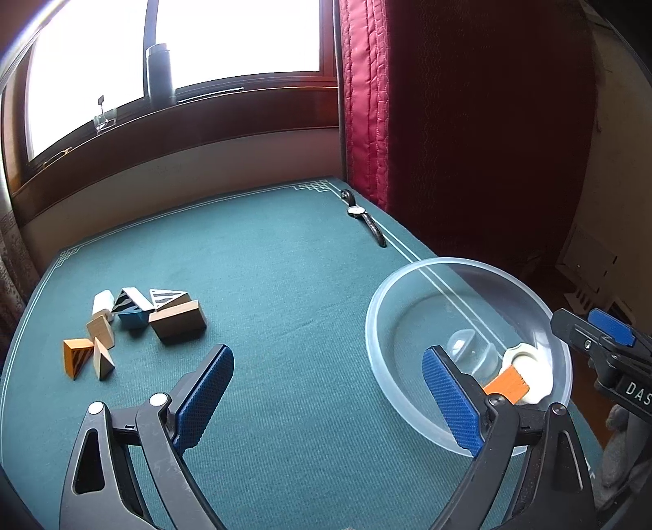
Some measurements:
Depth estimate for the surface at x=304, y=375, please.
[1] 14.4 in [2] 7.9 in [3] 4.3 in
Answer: 2
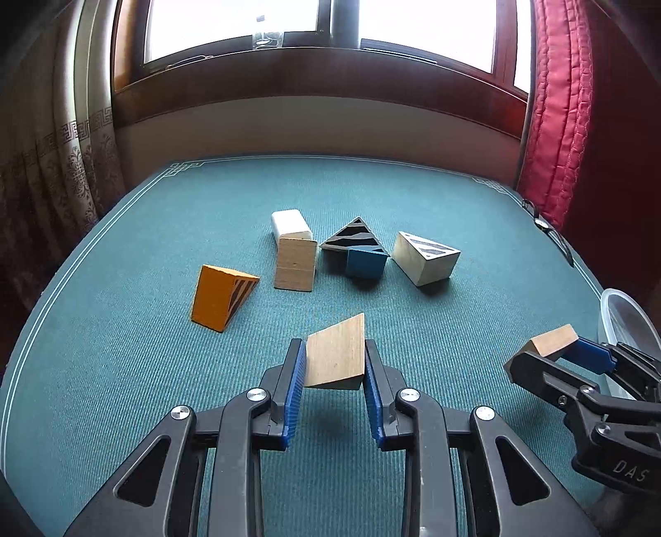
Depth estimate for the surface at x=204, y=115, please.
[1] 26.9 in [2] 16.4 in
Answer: 2
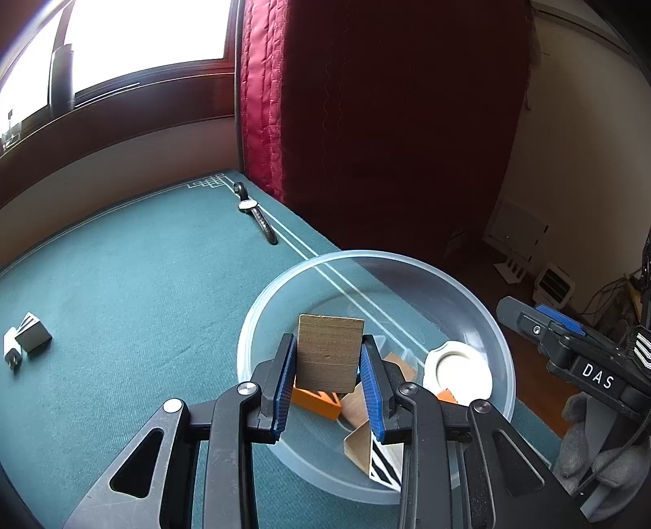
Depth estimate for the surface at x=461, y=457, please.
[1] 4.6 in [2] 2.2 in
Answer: 2
